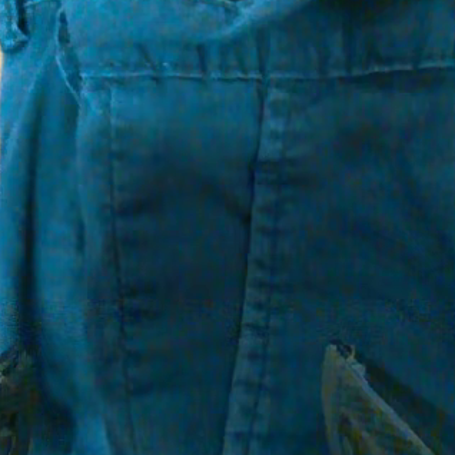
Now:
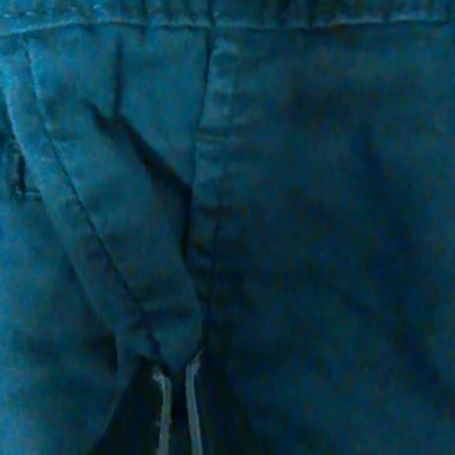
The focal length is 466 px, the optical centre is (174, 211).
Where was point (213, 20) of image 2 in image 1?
[265, 73]
